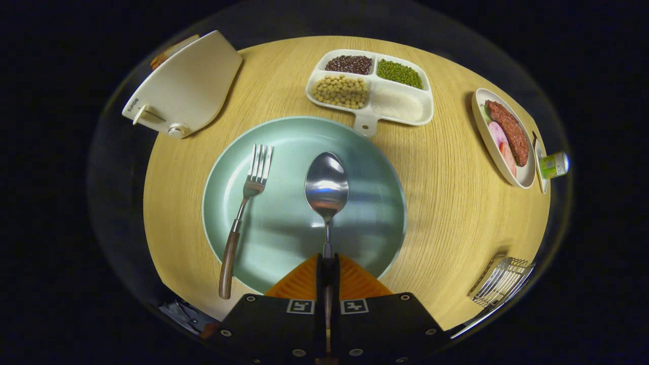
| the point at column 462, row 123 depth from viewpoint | 16.7 centimeters |
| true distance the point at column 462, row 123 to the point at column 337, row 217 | 23.8 centimeters |
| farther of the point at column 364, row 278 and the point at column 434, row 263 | The point at column 434, row 263 |
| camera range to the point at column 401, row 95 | 16.5 centimeters |
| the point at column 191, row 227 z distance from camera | 18.6 centimeters |
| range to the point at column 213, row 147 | 19.3 centimeters |
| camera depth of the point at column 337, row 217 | 16.5 centimeters |
